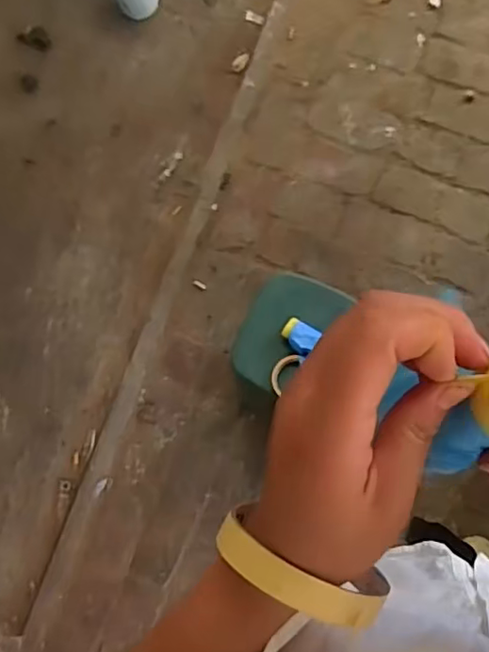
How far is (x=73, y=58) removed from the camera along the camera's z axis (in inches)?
72.50

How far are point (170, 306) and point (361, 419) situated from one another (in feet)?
4.621

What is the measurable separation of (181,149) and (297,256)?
1.406ft

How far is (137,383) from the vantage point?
1.563 metres

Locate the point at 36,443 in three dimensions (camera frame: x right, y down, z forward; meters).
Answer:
(-0.522, 0.308, 1.555)

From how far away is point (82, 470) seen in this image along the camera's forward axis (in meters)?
1.532

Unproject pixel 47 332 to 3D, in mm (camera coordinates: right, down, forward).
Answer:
(-495, 30, 1620)

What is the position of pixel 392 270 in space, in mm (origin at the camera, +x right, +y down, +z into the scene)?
(379, -134, 1510)

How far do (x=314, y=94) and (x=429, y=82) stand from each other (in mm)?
298

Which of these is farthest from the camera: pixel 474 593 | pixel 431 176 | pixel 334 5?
pixel 334 5

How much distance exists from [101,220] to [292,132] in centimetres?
54.6

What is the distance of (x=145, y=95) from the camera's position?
1.765 metres

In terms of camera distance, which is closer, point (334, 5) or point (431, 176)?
point (431, 176)

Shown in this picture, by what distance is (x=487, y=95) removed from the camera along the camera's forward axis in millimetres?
1551

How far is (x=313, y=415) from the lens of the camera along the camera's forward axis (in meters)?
0.200

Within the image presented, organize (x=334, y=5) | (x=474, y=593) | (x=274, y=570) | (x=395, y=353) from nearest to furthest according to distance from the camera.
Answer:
(x=395, y=353)
(x=274, y=570)
(x=474, y=593)
(x=334, y=5)

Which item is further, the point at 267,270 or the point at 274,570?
the point at 267,270

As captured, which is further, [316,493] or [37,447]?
[37,447]

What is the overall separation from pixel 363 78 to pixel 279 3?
0.308m

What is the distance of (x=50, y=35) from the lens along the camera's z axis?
1849mm

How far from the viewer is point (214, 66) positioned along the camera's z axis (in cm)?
173.1

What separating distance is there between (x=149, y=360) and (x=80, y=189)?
499 mm

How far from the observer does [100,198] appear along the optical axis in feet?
5.559
